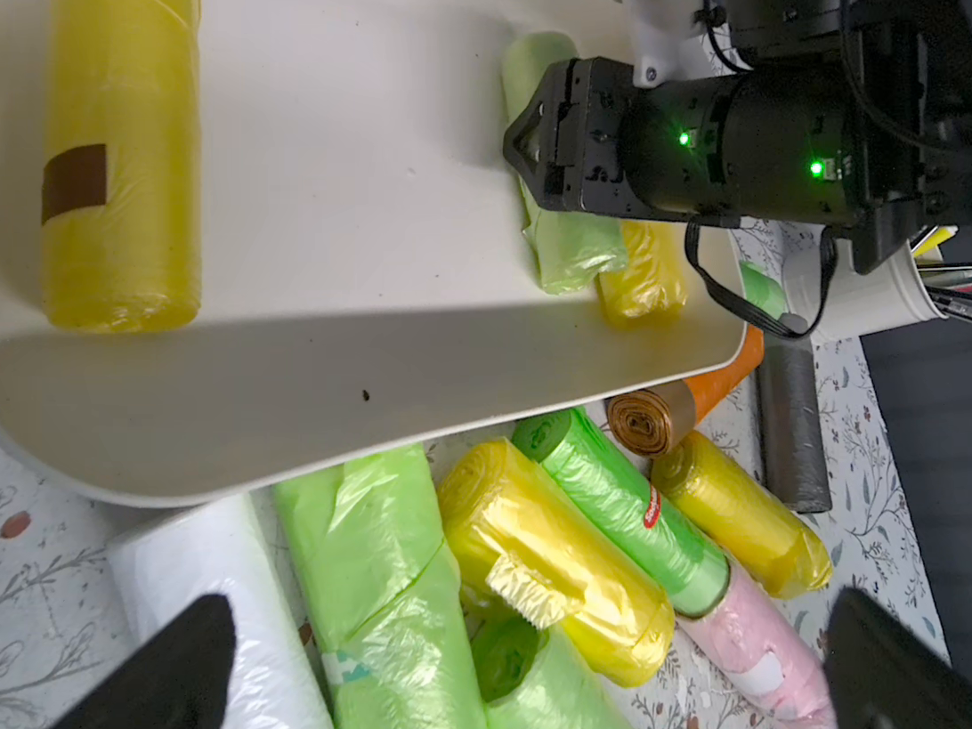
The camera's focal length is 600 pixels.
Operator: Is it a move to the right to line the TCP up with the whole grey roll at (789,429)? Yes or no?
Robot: Yes.
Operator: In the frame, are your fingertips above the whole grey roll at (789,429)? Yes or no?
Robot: No.
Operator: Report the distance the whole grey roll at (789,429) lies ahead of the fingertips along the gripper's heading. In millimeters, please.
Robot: Approx. 302 millimeters.
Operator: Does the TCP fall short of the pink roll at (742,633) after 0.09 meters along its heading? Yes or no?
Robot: Yes.
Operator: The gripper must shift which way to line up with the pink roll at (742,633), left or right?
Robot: I'd say right.
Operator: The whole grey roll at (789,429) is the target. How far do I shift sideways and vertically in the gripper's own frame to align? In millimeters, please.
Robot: It's 204 millimeters to the right and 215 millimeters down.
